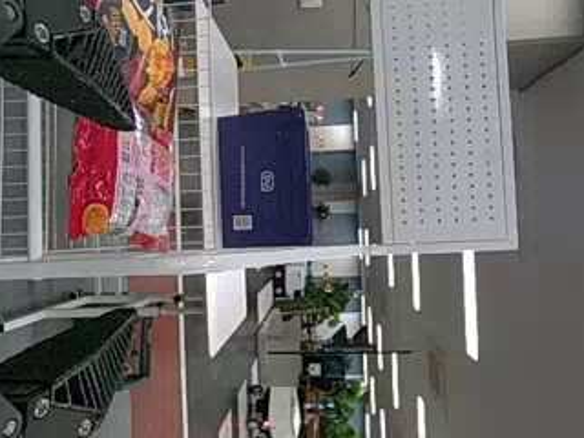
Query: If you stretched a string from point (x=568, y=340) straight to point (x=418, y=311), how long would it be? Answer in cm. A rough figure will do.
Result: Roughly 367 cm
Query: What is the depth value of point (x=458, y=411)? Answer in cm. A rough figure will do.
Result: Roughly 460 cm
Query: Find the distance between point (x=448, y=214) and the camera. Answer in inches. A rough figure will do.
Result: Roughly 22 in
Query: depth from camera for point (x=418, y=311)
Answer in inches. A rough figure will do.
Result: Roughly 240 in
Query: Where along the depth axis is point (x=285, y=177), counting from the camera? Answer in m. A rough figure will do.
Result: Roughly 1.42 m
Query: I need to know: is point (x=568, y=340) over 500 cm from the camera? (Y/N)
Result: N
